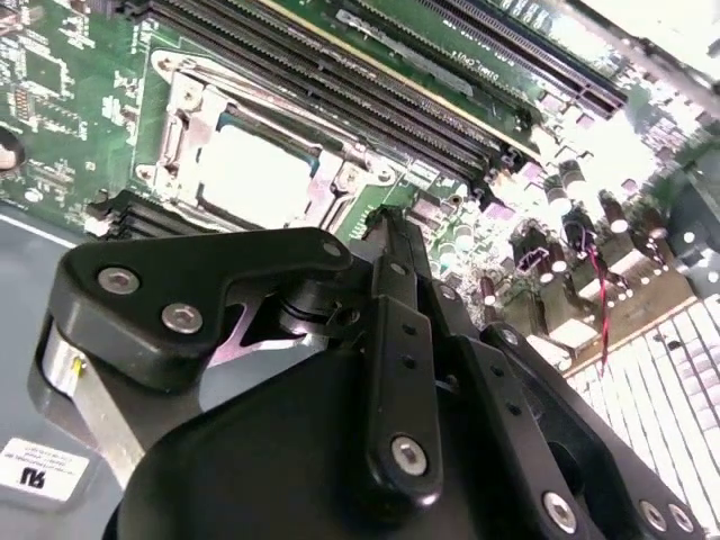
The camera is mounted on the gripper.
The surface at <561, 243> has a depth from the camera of 7.8 inches.
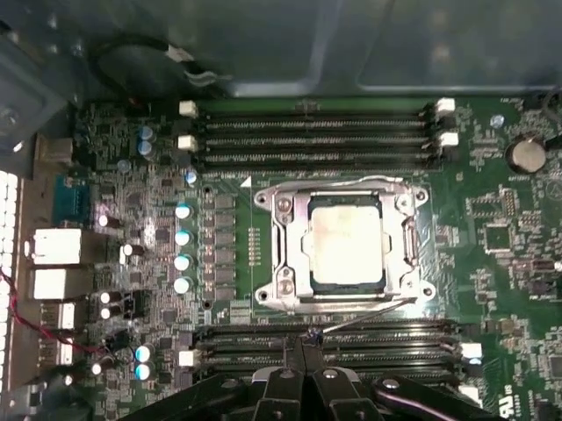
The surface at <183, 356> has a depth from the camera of 7.0 inches.
